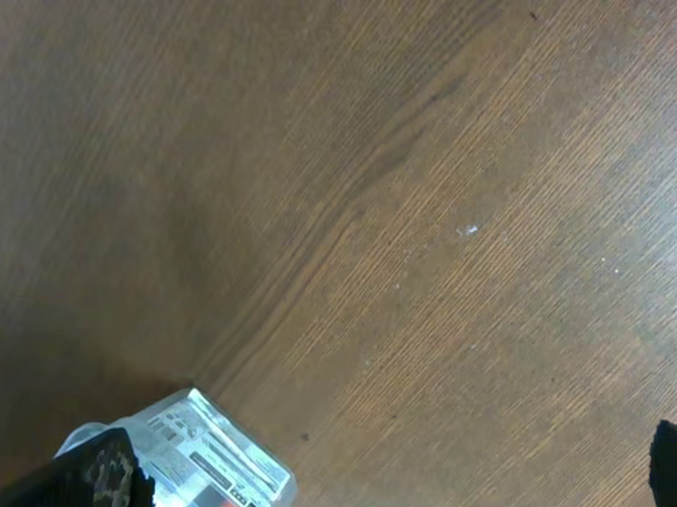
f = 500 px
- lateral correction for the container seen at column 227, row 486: left
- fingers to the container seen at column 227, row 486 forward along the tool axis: 5.7 in
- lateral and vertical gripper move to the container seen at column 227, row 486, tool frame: left: 3.5 in and down: 6.6 in
